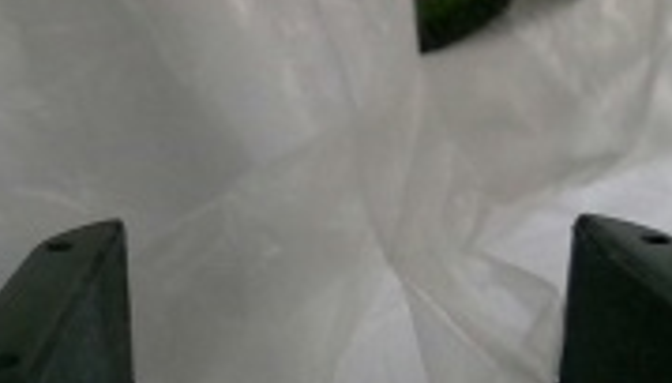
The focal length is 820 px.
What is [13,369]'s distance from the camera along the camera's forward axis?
0.067m

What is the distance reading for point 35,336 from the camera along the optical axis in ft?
0.236

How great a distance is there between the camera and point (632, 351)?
9.1 centimetres

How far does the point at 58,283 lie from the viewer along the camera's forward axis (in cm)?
8.3

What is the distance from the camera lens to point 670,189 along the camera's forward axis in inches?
7.56

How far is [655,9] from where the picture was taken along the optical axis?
0.181 m

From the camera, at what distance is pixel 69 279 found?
0.275ft
